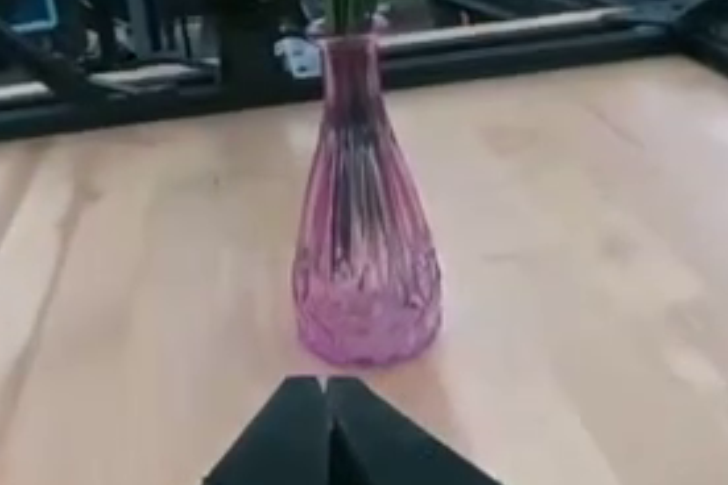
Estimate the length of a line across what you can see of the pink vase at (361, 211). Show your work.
Physical span ≈ 14.3 cm
Edges: (351, 35), (371, 364)
Apparent span = √((371 − 351)² + (364 − 35)²) = 330 px
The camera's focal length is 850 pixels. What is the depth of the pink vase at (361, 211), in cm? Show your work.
Depth = focal length × physical span / apparent span = 850 × 14.3 / 330 = 36.8 cm
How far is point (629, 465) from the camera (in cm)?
30.6
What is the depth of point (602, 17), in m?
0.773
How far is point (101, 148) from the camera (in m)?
0.688
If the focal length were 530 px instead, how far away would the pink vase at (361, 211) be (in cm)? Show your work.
Depth = focal length × physical span / apparent span = 530 × 14.3 / 330 = 23.0 cm
